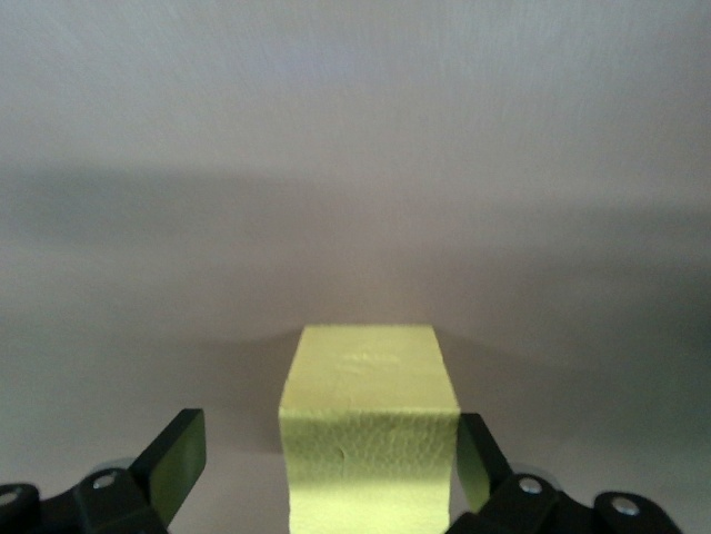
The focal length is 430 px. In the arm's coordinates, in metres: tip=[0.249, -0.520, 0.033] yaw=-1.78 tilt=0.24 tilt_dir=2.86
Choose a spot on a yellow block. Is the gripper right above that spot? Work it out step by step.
Yellow block: at (367, 428)
Going straight down, the gripper lands at: (332, 434)
Gap right in the picture ≈ 0.014 m
Gap up in the picture ≈ 0.018 m
Picture right, in the arm's axes = (cos(yaw), sin(yaw)) = (cos(-1.78), sin(-1.78)) = (-0.208, -0.978)
Picture up, in the arm's axes = (-sin(yaw), cos(yaw)) = (0.978, -0.208)
Move = gap right * picture right + gap up * picture up = 0.014 * (-0.208, -0.978) + 0.018 * (0.978, -0.208) = (0.015, -0.017) m
New position = tip + move = (0.249, -0.520) + (0.015, -0.017) = (0.264, -0.537) m
Length of the move = sqrt(0.015^2 + (-0.017)^2) = 0.023 m
Lined up (within 0.02 m)? 0.023 >= 0.02, so no
